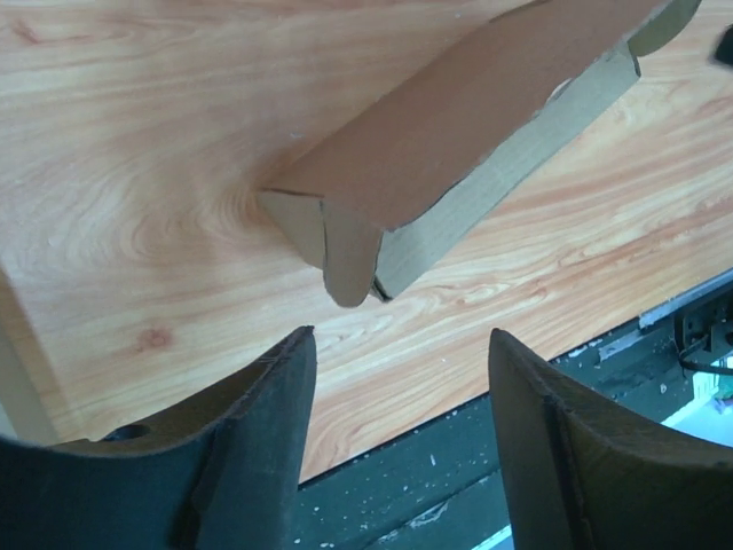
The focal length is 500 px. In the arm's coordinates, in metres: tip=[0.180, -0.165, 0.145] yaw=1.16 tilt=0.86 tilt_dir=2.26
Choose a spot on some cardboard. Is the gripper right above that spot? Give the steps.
Cardboard: pixel (381, 197)
Where the gripper would land: (279, 276)
Gap right in the picture ≈ 0.009 m
Gap up in the picture ≈ 0.042 m
Picture right, in the arm's axes = (cos(yaw), sin(yaw)) = (cos(1.16), sin(1.16)) = (0.399, 0.917)
Picture up, in the arm's axes = (-sin(yaw), cos(yaw)) = (-0.917, 0.399)
Move = gap right × picture right + gap up × picture up = 0.009 × (0.399, 0.917) + 0.042 × (-0.917, 0.399) = (-0.035, 0.025) m
Goal = tip + move = (0.180, -0.165) + (-0.035, 0.025) = (0.145, -0.140) m
Length of the move = √((-0.035)² + 0.025²) = 0.043 m
Lined up (within 0.02 m)? 0.043 ≥ 0.02, so no
